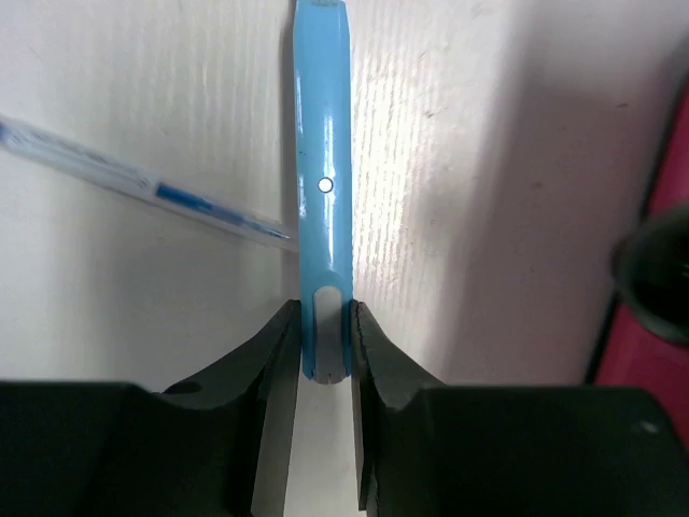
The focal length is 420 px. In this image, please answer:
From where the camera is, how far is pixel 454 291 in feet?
0.562

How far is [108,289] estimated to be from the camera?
0.152 m

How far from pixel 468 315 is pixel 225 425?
133 millimetres

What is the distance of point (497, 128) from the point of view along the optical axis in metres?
0.161

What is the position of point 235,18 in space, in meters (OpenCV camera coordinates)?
(-0.037, -0.083, 0.141)

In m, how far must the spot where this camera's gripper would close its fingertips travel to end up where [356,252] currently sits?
0.027

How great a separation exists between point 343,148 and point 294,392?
82mm

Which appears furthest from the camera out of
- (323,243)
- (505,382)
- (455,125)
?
(505,382)

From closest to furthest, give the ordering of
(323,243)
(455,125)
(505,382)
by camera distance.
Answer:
(323,243) < (455,125) < (505,382)

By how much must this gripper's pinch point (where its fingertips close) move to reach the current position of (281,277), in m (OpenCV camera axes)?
(-0.018, -0.012, 0.010)

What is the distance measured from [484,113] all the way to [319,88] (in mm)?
69

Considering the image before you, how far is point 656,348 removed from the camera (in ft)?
0.514

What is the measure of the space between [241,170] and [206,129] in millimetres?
18

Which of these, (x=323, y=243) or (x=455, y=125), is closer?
(x=323, y=243)

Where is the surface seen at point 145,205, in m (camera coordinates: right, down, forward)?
(-0.070, -0.021, 0.148)

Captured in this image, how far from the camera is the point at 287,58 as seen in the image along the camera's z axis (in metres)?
0.146

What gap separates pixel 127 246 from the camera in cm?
15.0

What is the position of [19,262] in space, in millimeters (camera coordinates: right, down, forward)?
(-114, -1, 146)

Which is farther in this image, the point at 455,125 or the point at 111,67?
the point at 455,125

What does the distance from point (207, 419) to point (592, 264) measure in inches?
6.96

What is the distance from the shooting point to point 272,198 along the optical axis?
15.4cm

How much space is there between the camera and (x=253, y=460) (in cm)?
7.9

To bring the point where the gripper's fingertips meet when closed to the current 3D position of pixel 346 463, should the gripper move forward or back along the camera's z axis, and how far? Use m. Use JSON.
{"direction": "forward", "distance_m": 0.030}

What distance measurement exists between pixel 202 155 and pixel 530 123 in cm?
12.4

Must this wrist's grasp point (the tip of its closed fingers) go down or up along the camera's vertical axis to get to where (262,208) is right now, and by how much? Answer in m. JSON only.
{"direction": "up", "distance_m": 0.037}

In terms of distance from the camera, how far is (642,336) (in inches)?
6.41

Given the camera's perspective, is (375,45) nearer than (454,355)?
Yes
